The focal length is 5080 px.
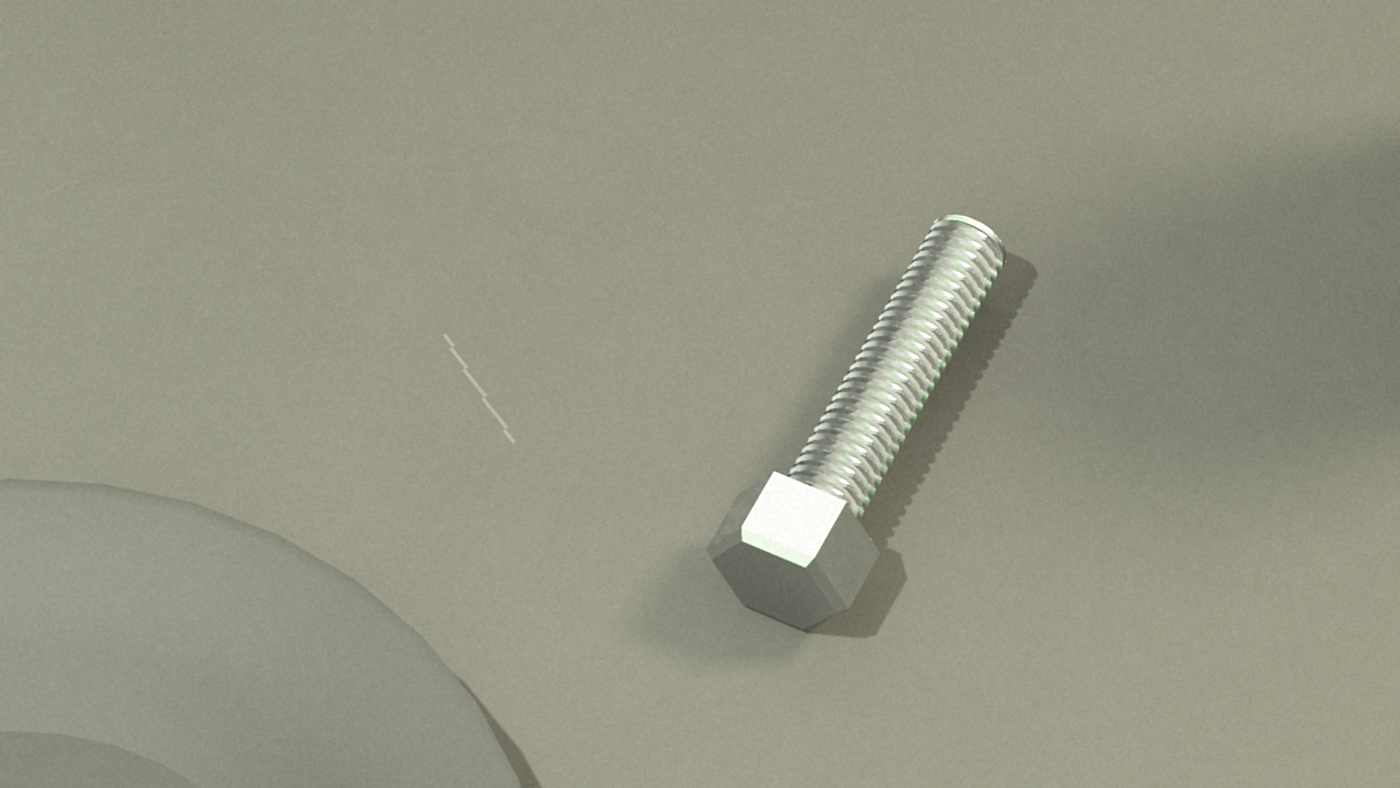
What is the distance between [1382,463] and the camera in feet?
3.121

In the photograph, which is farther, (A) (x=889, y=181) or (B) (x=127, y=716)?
(A) (x=889, y=181)

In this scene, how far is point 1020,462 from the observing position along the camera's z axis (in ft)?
3.122

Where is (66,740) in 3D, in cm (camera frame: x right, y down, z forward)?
(-11.4, 6.2, 91.4)

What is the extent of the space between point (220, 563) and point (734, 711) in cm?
9.7

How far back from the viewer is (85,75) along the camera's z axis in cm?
100.3

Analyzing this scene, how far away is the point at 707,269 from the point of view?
97.6cm

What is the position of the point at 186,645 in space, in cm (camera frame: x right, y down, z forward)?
(-9.2, 4.5, 91.5)

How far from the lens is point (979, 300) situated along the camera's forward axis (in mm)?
959

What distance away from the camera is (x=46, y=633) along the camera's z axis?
3.013 ft

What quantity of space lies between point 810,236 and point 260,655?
14.4cm

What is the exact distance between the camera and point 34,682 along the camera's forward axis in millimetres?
917

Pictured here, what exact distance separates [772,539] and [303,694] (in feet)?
0.290

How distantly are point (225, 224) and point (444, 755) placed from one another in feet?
0.455

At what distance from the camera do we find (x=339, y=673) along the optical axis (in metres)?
0.907

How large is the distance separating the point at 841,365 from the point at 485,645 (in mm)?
90

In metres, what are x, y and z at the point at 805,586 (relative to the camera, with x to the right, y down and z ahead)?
(0.019, 0.035, 0.917)

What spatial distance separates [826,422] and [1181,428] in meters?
0.070

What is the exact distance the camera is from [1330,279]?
97.5 centimetres
